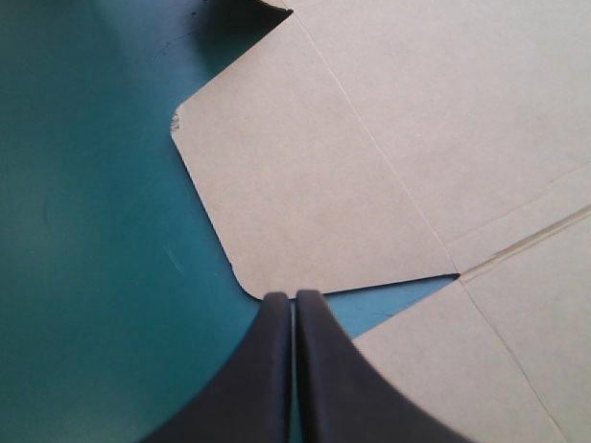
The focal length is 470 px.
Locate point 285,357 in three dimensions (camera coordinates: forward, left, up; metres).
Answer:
(0.090, 0.002, -0.025)

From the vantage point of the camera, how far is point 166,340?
22.6 centimetres

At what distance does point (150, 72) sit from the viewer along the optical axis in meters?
0.278

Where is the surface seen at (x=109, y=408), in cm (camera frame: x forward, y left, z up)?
(21.7, 8.3, -8.4)

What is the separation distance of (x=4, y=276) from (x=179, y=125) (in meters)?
0.118

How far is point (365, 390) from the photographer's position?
0.247 feet

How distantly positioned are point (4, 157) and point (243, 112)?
0.133 meters

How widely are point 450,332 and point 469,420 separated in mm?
37

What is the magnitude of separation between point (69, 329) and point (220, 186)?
0.100 m

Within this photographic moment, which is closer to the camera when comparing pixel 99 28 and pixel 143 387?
pixel 143 387

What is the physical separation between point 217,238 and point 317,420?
182 millimetres

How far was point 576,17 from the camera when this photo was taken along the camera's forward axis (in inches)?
11.00

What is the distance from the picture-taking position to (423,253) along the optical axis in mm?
237

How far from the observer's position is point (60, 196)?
0.827 ft

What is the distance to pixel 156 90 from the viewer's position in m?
0.274

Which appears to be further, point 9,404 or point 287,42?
point 287,42

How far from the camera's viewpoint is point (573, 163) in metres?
0.249

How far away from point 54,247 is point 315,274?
13.3 cm

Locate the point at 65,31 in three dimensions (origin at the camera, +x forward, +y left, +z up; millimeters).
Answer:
(289, 142, 118)

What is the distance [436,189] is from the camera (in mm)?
248
